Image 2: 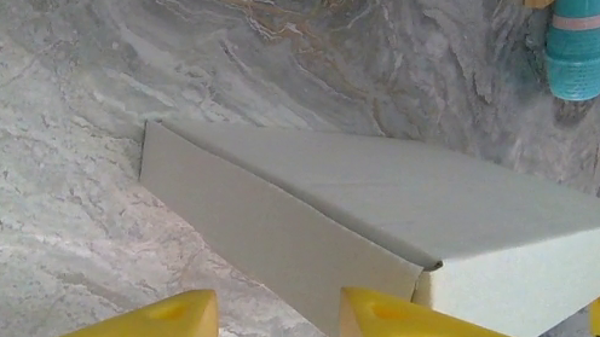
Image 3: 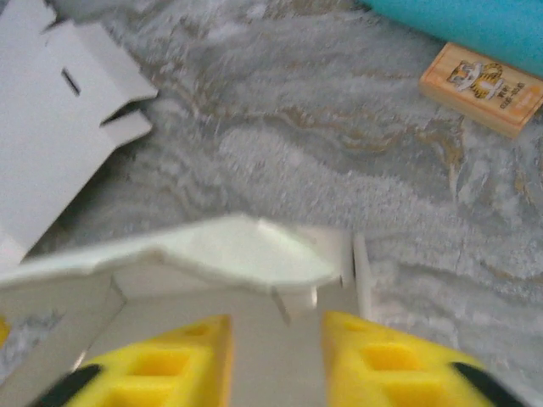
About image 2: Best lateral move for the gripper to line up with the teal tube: right.
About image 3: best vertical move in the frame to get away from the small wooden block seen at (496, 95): down
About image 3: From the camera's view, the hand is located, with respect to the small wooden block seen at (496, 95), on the left.
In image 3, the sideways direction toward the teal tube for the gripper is right.
